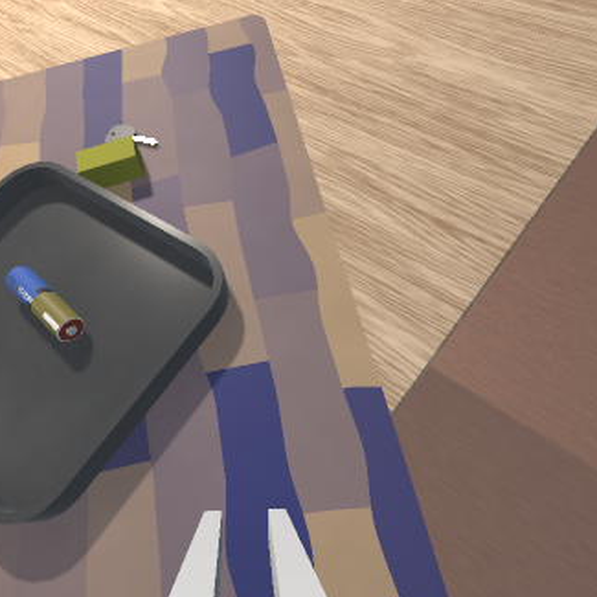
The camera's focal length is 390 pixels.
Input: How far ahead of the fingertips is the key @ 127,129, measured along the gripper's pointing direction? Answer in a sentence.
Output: For the fingertips to be even with the key @ 127,129, the arm must advance 0.292 metres.
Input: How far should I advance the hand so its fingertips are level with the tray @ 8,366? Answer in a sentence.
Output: Only counting the approach direction, the tray @ 8,366 is forward of the fingertip plane by 0.180 metres.
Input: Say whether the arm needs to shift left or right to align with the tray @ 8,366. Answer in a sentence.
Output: Horizontally, the tray @ 8,366 is offset from the gripper to the left.
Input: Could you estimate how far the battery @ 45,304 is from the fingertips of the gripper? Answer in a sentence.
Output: The separation between the fingertips and the battery @ 45,304 measures 0.231 metres.
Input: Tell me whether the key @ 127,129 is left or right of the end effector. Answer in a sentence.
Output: The key @ 127,129 lies to the gripper's left.
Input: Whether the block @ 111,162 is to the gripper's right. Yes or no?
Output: No.
